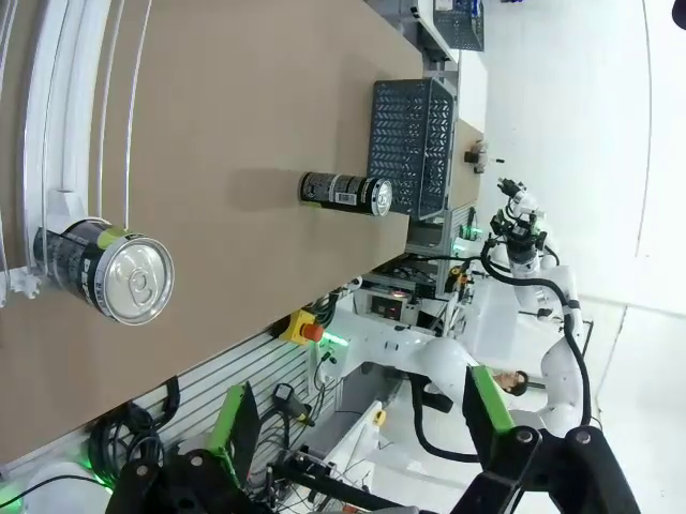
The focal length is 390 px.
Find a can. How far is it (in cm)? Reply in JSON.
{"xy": [362, 195], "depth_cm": 55.9}
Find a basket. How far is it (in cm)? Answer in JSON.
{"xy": [411, 138], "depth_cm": 74.5}
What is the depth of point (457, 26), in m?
1.127
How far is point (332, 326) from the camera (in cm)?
104.4
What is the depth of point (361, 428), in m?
1.212
